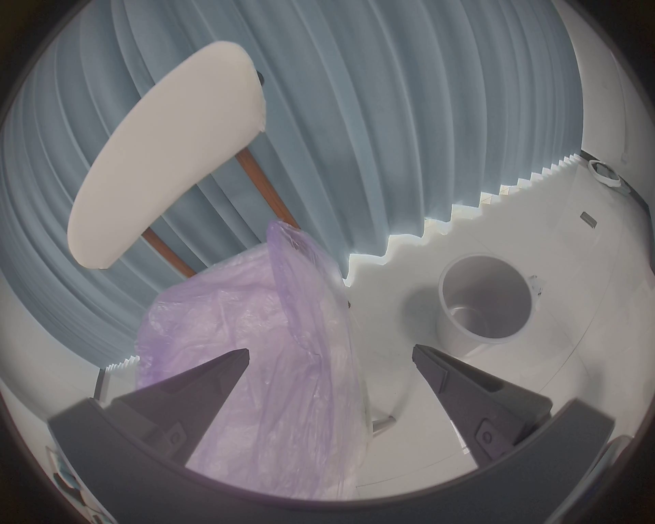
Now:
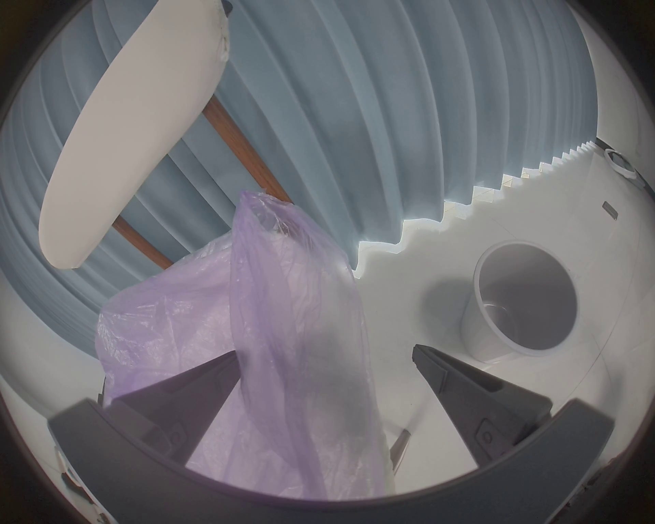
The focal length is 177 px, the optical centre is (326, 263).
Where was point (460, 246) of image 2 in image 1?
[438, 258]
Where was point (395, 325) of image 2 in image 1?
[380, 326]
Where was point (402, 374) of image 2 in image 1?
[386, 368]
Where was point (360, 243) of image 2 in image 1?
[351, 255]
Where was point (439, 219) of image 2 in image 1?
[420, 235]
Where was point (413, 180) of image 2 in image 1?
[397, 201]
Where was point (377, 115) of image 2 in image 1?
[366, 147]
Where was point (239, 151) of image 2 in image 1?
[260, 186]
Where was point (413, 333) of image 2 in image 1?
[395, 333]
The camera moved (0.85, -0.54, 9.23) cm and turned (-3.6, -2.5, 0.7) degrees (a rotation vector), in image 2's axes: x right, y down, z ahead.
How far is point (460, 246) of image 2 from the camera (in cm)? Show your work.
Same point in image 1: (438, 258)
Lens distortion: too large to triangulate
Depth: about 54.4 cm
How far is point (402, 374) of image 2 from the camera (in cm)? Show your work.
Same point in image 1: (386, 368)
Lens distortion: too large to triangulate
Depth: about 40.1 cm
